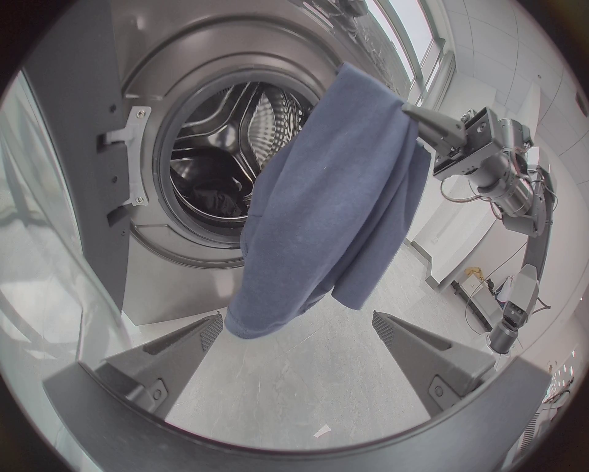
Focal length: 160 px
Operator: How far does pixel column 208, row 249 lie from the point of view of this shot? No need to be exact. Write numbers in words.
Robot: Twelve inches.
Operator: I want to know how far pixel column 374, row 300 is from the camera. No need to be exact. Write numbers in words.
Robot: Thirty-four inches.
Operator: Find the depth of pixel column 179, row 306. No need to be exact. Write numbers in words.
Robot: Fourteen inches.
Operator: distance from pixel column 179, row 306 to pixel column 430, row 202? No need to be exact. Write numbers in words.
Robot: One hundred two inches.
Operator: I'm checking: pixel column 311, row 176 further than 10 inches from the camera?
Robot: No.
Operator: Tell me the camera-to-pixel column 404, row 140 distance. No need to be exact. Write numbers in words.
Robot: Five inches.
